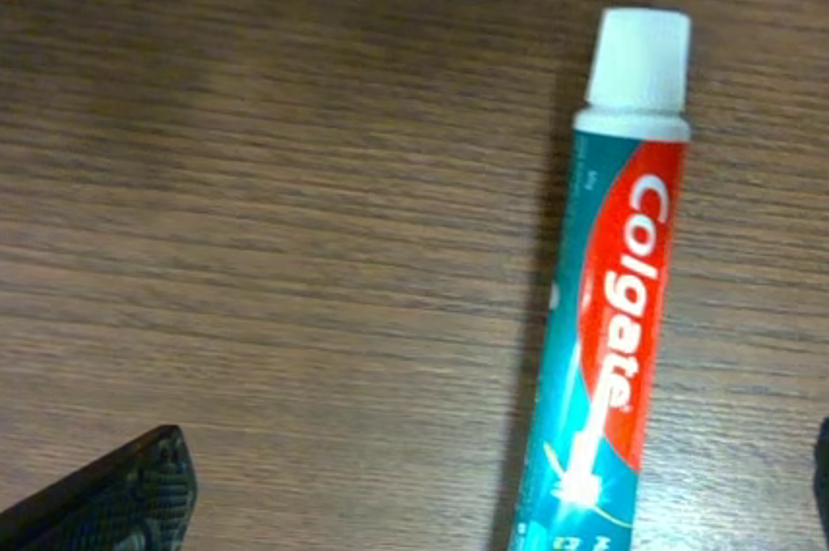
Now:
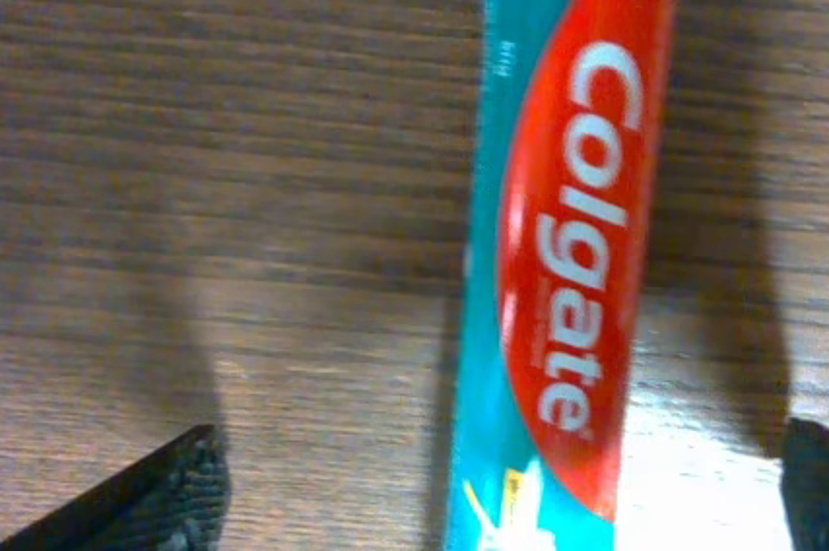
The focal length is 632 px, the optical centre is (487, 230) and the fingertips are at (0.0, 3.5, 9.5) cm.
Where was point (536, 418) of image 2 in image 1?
[596, 397]
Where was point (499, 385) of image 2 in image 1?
[574, 374]
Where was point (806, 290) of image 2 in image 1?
[764, 323]
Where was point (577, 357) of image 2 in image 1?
[624, 358]
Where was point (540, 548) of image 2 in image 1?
[591, 488]
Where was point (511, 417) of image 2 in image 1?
[580, 396]
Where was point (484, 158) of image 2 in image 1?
[572, 235]
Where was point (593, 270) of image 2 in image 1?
[636, 304]
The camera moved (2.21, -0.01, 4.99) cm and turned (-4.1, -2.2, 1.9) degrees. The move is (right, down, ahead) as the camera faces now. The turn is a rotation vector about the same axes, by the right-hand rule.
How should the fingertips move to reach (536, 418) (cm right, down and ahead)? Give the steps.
Same point in image 1: (596, 397)
Lens distortion: small
Without the rotation = (596, 397) rotated by (4.1, 2.2, -1.9) degrees = (624, 346)
Parallax in x = 624 - 536 = 88 px
Pixels from centre = 624 - 487 = 137 px
Depth = (focal length × move right - pixels from centre × move ahead) / parallax = (632 × 2.21 - 137 × 4.99) / 88 = (1396.72 - 683.63) / 88 = 713.09 / 88 = 8.1 cm
Right of the camera = (x - centre x) × depth / focal length = (536 - 487) × 8.1 / 632 = 0.6 cm
Down from the camera = (y - centre y) × depth / focal length = (418 - 230) × 8.1 / 632 = 2.4 cm
Offset = (right, down, depth) - fingertips = (0.6, 2.4, 8.1) - (0.0, 3.5, 9.5) = (0.6, -1.1, -1.4) cm
Would the fingertips close on that exact spot? maybe
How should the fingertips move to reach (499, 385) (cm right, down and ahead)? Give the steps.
Same point in image 1: (574, 374)
Lens distortion: small
Without the rotation = (574, 374) rotated by (4.1, 2.2, -1.9) degrees = (601, 325)
Parallax in x = 601 - 499 = 102 px
Pixels from centre = 601 - 487 = 114 px
Depth = (focal length × move right - pixels from centre × move ahead) / parallax = (632 × 2.21 - 114 × 4.99) / 102 = (1396.72 - 568.86) / 102 = 827.86 / 102 = 8.1 cm
Right of the camera = (x - centre x) × depth / focal length = (499 - 487) × 8.1 / 632 = 0.2 cm
Down from the camera = (y - centre y) × depth / focal length = (385 - 230) × 8.1 / 632 = 2.0 cm
Offset = (right, down, depth) - fingertips = (0.2, 2.0, 8.1) - (0.0, 3.5, 9.5) = (0.2, -1.5, -1.4) cm
Would the fingertips close on that exact spot? no
